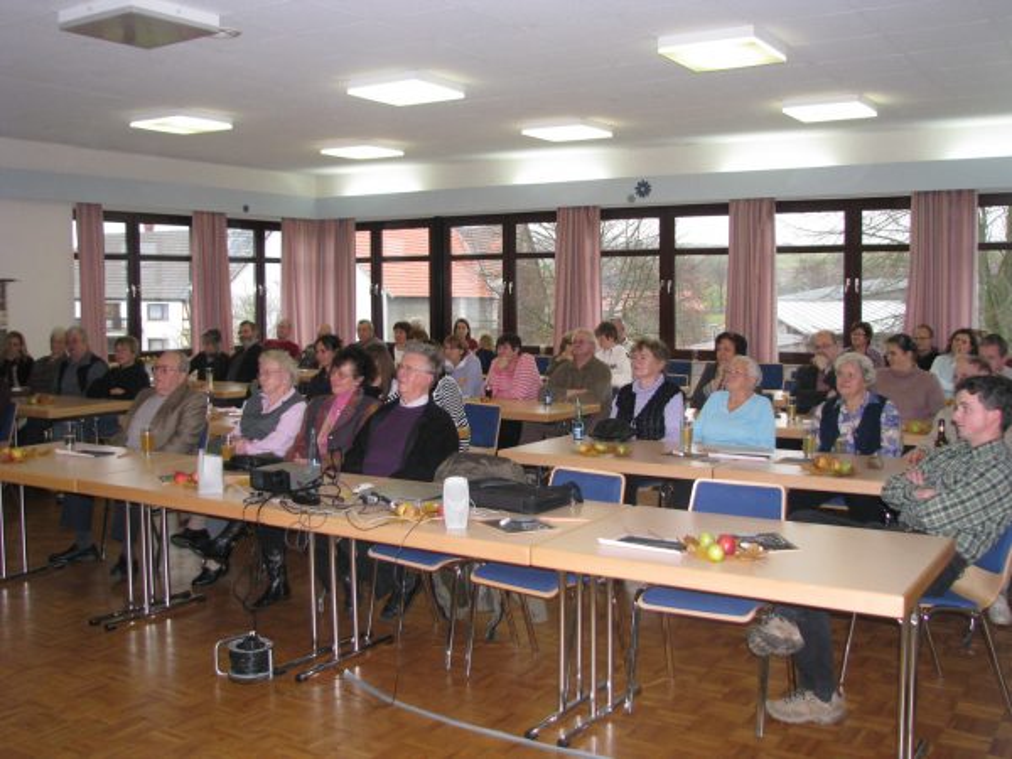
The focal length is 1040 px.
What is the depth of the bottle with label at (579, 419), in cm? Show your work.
Opposite edges: (578, 397), (578, 441)
Physical size ≈ 25.6 cm
Size in pixels = 441 - 397 = 44 px
Distance = focal length × physical size / size in pixels = 1040 × 25.6 / 44 = 605.1 cm
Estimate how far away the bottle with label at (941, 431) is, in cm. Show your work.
Opposite edges: (943, 418), (938, 447)
Physical size ≈ 15.8 cm
Size in pixels = √((943 - 938)² + (447 - 418)²) = 29 px
Distance = focal length × physical size / size in pixels = 1040 × 15.8 / 29 = 566.6 cm
